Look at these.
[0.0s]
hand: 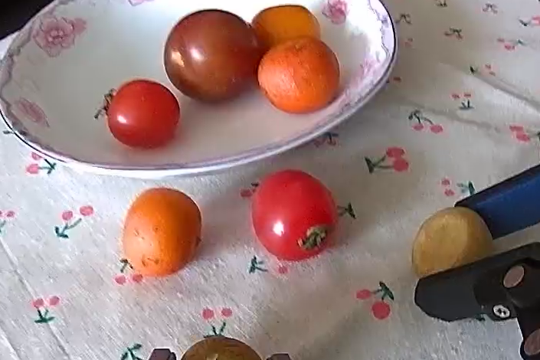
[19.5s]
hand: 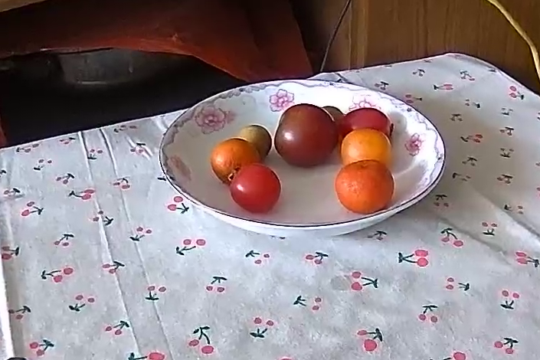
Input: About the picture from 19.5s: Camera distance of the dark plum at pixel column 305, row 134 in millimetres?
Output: Its depth is about 357 millimetres.
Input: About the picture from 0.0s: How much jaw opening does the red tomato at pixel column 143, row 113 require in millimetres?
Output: My estimate is 29 millimetres.
